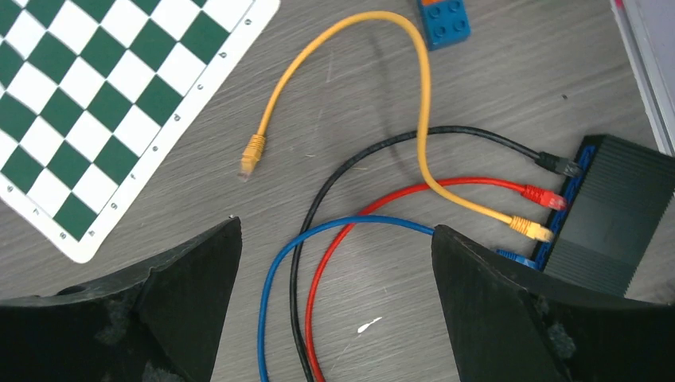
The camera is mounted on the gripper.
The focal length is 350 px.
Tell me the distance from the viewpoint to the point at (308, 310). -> ~32.3 centimetres
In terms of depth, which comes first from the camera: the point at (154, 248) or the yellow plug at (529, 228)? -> the yellow plug at (529, 228)
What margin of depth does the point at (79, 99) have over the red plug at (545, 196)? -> ~5.4 centimetres
